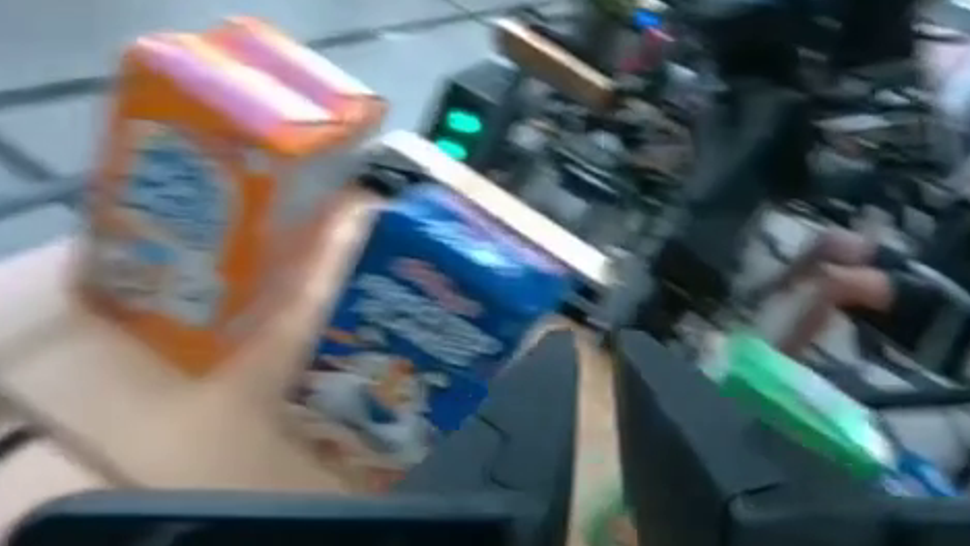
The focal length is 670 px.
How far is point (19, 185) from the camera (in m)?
1.633
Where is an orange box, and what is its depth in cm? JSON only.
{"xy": [240, 116], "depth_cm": 24.2}
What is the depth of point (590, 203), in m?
2.779
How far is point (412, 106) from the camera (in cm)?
310.6
